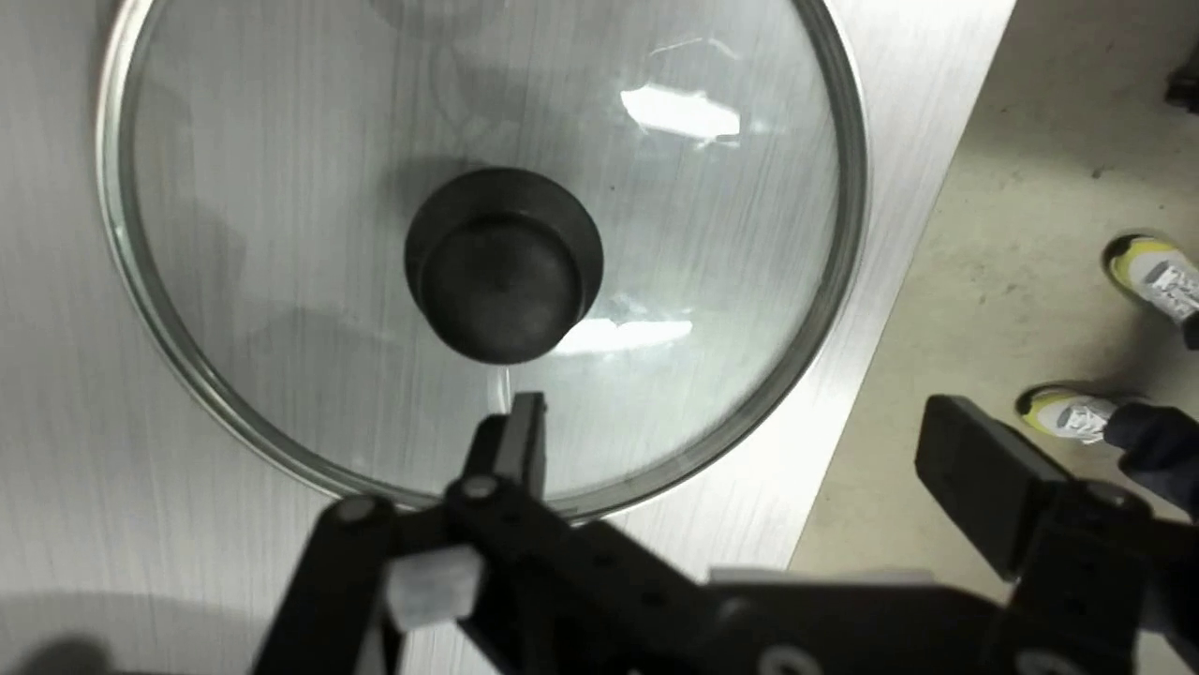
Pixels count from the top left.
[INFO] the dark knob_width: 5.9 cm
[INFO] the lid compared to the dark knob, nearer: The dark knob
